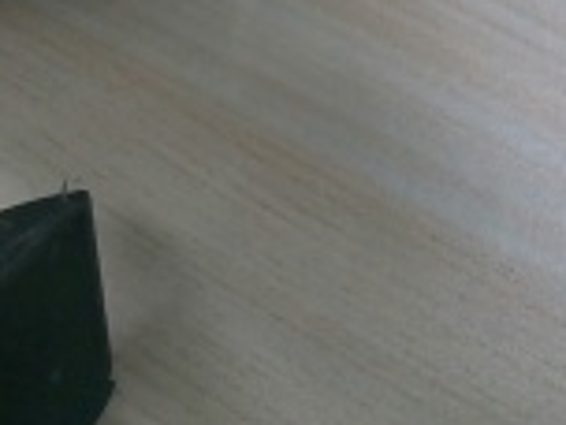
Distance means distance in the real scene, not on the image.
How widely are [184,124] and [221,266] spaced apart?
22mm

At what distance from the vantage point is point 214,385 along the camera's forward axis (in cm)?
10.0

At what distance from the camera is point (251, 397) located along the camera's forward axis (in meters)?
0.10

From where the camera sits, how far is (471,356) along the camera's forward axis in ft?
0.32

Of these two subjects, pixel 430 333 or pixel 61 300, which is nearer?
pixel 61 300

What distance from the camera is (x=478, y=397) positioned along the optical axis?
0.10 meters

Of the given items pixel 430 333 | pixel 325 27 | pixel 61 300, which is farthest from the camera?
pixel 325 27

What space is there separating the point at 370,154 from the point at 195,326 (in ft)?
0.10

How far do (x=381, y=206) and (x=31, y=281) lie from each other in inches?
1.91

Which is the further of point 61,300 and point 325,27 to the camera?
point 325,27

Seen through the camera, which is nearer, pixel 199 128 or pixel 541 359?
pixel 541 359

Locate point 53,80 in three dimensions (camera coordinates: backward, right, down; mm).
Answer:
(-122, -32, -19)

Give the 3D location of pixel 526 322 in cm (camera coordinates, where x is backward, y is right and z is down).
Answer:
(-9.7, 3.0, 1.4)

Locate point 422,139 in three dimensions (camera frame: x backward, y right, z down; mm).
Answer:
(-109, 19, -10)

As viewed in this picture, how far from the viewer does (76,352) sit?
0.08m

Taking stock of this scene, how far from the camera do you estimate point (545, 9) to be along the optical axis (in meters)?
0.12

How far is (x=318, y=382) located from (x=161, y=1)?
63mm

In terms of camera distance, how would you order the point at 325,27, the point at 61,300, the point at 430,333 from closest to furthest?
the point at 61,300
the point at 430,333
the point at 325,27

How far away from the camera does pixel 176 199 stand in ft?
0.37

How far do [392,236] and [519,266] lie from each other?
17 millimetres

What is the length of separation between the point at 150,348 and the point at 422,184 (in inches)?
1.57

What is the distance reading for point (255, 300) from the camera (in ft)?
0.34

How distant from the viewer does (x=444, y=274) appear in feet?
0.33
